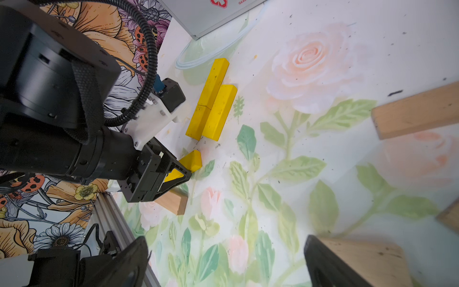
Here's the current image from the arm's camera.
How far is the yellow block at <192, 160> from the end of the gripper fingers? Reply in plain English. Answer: Measured at the fingertips, my distance to the yellow block at <192, 160> is 19.8 cm.
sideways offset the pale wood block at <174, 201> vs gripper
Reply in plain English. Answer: I need to move sideways to line up with the pale wood block at <174, 201>, and the move is 9.2 cm to the left.
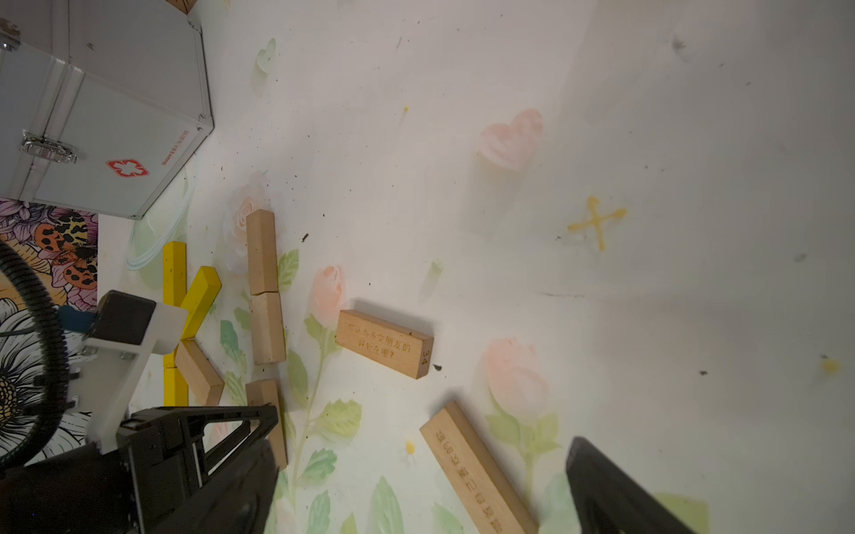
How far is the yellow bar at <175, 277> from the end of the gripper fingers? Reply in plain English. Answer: Measured at the fingertips, my distance to the yellow bar at <175, 277> is 42.9 cm.
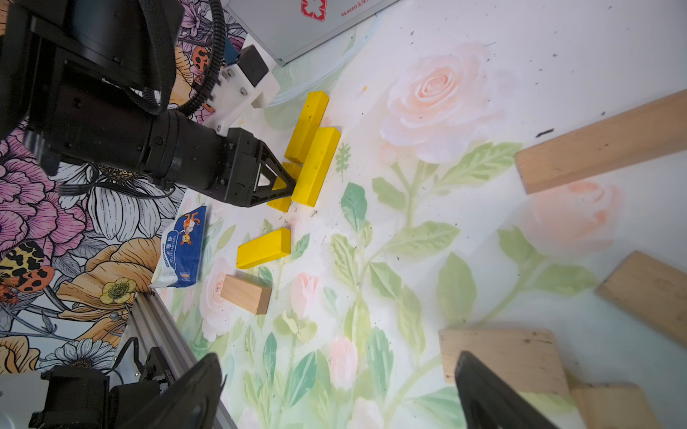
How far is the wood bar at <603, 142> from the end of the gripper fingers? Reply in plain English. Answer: Measured at the fingertips, my distance to the wood bar at <603, 142> is 18.5 cm.
